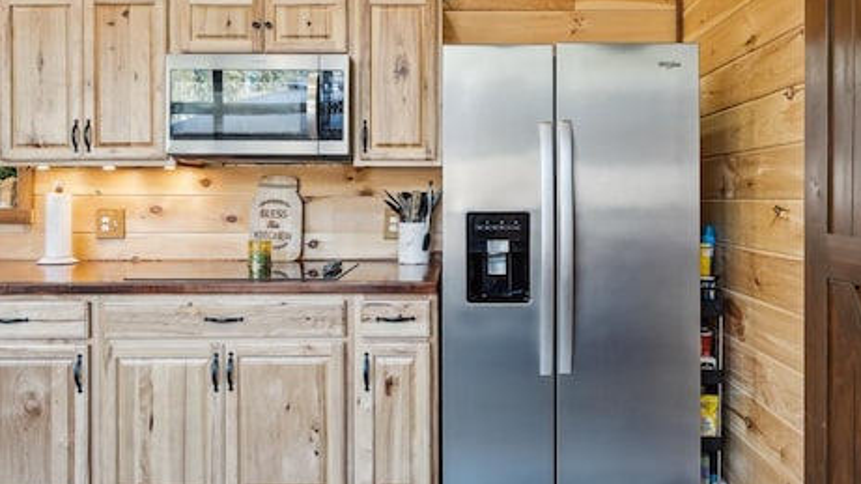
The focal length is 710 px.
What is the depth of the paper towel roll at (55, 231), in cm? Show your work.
Opposite edges: (58, 189), (58, 265)
True span ≈ 32.0 cm
Span in the image = 265 - 189 = 76 px
Depth = focal length · true span / span in the image = 710 · 32.0 / 76 = 298.9 cm
